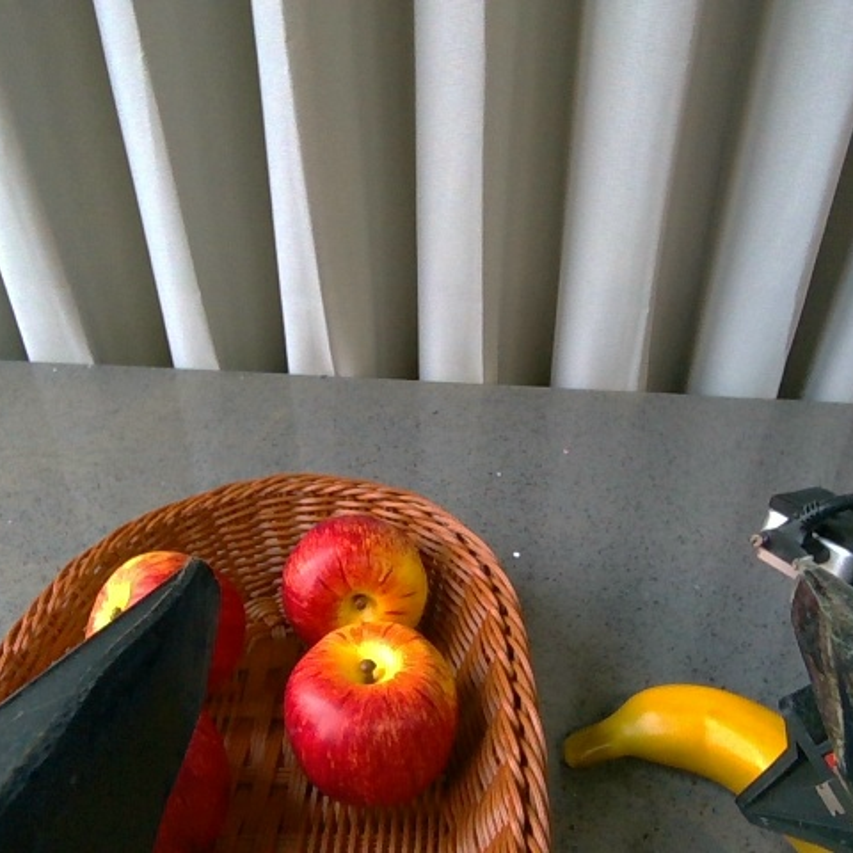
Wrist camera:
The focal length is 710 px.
Query: Is the width of the apple at 370,693 above 11 cm? True or false?
Result: false
Query: Work out whether the table banana at 709,733 or the apple at 370,693 is the more distant one.
Result: Of the two, the table banana at 709,733 and the apple at 370,693, the farther is the table banana.
